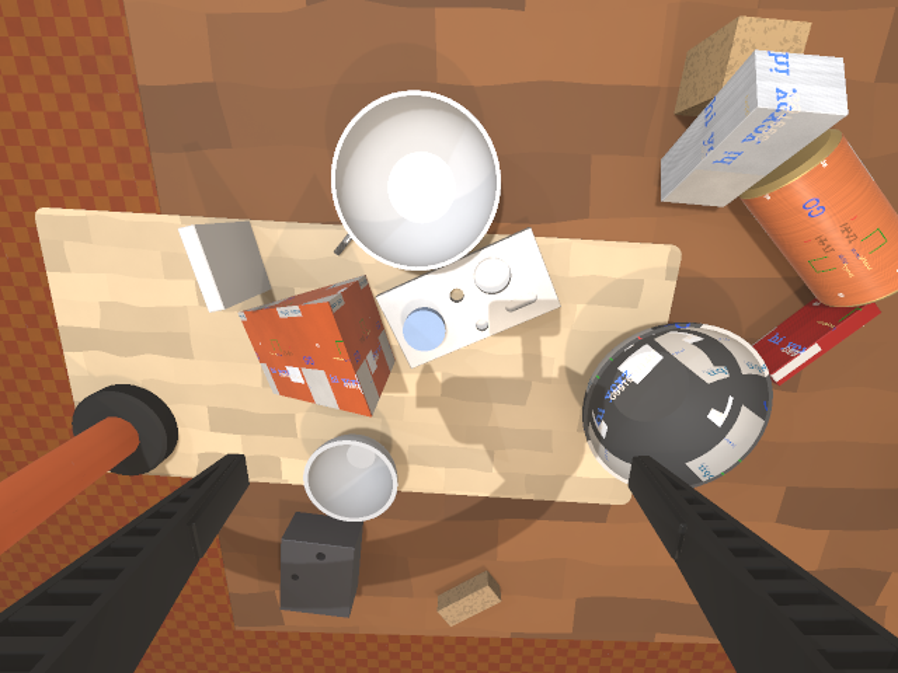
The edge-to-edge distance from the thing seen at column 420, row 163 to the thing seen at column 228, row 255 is 9 centimeters.
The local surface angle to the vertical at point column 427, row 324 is 90 degrees.
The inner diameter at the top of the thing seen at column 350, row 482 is 8 centimeters.
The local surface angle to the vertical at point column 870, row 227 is 88 degrees.
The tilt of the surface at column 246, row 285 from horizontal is 90 degrees.
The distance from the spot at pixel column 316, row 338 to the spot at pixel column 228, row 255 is 10 centimeters.
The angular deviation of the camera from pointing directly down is 17 degrees.
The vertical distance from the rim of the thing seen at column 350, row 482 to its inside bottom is 4 centimeters.
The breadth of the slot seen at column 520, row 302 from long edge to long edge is 1 centimeter.
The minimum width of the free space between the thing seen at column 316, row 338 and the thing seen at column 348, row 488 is 4 centimeters.
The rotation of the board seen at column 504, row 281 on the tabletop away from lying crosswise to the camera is 24 degrees.
